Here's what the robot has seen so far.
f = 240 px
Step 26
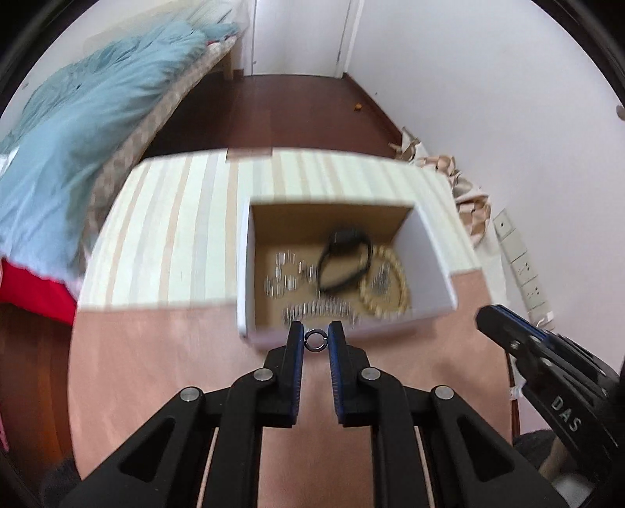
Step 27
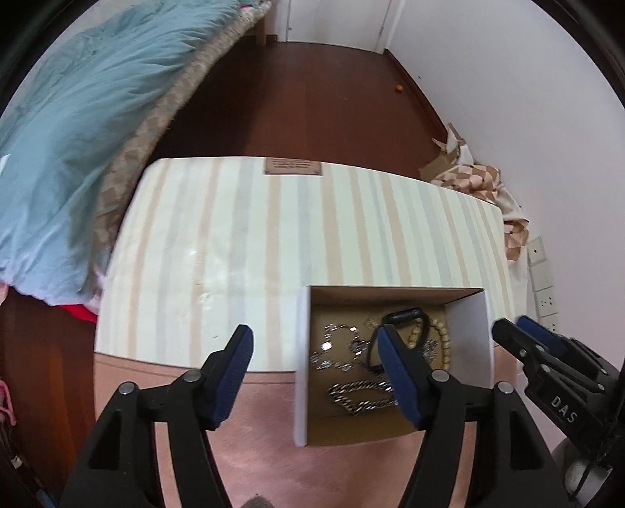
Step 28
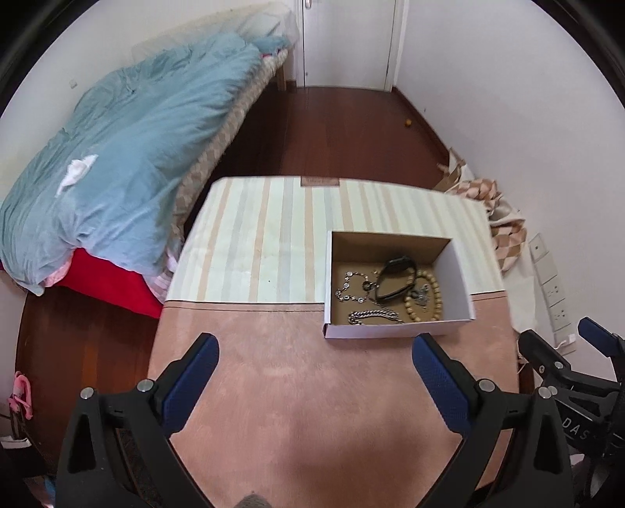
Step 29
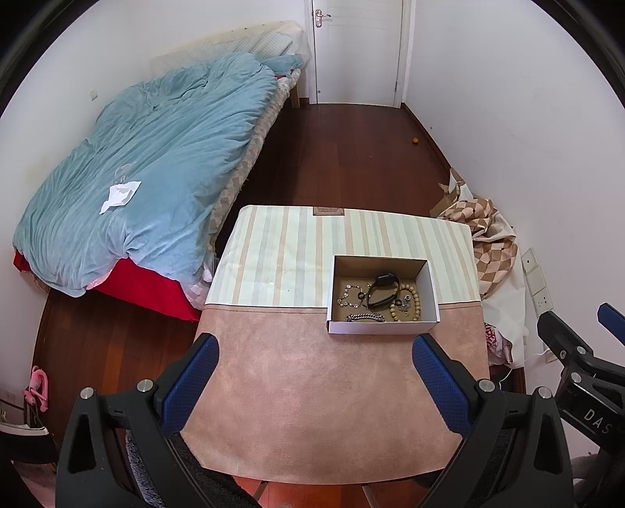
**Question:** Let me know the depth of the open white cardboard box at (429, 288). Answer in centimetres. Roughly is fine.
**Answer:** Approx. 39 centimetres

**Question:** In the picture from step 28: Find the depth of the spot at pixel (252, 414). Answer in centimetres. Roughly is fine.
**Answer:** Approx. 25 centimetres

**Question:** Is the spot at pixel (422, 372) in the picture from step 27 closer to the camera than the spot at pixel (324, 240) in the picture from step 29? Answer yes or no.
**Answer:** Yes

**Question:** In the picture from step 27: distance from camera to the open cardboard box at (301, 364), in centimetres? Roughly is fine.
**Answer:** Approx. 15 centimetres

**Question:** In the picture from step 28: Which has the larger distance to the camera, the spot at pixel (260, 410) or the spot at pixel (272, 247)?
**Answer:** The spot at pixel (272, 247)

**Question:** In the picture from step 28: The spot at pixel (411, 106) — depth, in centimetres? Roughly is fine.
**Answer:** Approx. 156 centimetres

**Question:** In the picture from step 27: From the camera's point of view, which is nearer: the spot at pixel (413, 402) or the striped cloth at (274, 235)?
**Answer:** The spot at pixel (413, 402)

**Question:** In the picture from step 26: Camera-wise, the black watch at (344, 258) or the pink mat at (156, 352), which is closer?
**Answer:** The pink mat

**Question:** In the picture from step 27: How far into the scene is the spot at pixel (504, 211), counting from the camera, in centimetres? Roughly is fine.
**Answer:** Approx. 58 centimetres

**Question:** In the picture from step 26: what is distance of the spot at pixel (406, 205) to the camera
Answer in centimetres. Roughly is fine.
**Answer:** Approx. 24 centimetres

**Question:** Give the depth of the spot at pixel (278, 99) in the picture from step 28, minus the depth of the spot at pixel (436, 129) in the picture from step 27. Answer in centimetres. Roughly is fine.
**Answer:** 60 centimetres

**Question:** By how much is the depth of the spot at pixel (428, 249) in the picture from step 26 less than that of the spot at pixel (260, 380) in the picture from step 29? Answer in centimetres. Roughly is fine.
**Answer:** 15 centimetres

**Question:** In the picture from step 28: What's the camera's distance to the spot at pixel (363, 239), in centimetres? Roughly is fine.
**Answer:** Approx. 31 centimetres

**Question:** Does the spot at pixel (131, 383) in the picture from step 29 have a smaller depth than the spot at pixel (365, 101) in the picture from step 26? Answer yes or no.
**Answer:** Yes

